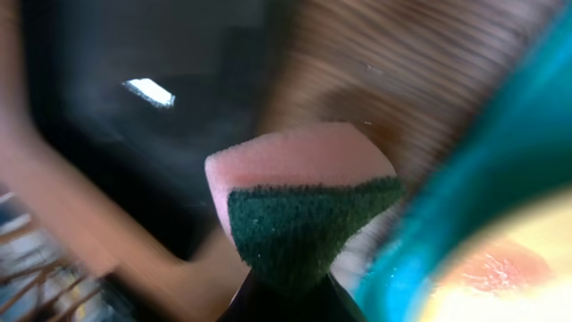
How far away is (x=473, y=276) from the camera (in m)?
0.13

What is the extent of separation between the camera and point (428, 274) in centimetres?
14.3

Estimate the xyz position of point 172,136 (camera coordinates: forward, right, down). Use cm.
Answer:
(20.1, -7.9, -1.8)

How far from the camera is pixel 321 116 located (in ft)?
0.48

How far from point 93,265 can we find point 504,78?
1.356 feet

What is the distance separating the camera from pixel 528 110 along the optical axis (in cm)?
10.6

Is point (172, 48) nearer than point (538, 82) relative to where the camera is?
No

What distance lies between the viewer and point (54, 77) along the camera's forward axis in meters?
0.22

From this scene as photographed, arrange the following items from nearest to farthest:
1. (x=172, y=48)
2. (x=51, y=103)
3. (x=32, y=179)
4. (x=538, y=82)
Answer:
(x=538, y=82) < (x=172, y=48) < (x=51, y=103) < (x=32, y=179)

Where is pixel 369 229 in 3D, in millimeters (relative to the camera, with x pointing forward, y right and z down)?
(154, 44, 36)

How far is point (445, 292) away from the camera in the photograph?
14.2 cm

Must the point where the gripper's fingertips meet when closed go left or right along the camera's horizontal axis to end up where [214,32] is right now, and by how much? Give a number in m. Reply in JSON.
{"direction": "left", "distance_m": 0.039}

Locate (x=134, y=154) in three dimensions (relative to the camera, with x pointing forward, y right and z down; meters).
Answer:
(0.225, -0.119, -0.006)

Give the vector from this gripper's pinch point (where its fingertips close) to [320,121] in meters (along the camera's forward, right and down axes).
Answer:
(0.052, 0.018, -0.054)

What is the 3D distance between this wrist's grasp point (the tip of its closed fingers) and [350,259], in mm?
83

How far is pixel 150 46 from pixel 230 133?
0.08 m

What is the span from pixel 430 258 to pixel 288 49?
124mm

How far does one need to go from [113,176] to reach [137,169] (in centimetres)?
1.8

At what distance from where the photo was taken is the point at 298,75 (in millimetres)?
146

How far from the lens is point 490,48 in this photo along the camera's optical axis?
108mm

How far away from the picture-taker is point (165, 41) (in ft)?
0.58

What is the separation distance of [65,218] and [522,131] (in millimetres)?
418

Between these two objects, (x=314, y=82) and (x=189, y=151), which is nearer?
(x=314, y=82)

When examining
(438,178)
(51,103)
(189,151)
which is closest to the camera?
(438,178)

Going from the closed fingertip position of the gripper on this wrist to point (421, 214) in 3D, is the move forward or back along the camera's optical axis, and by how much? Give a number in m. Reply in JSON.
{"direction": "forward", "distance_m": 0.042}

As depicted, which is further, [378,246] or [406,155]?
[378,246]
